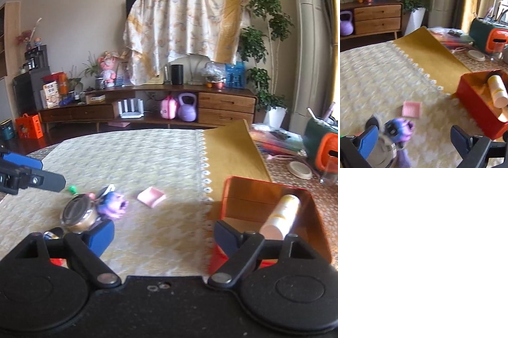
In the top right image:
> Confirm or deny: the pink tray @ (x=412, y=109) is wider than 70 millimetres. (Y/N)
N
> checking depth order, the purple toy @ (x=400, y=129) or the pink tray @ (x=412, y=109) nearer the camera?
the purple toy
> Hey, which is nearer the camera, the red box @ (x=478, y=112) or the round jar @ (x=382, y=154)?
the round jar
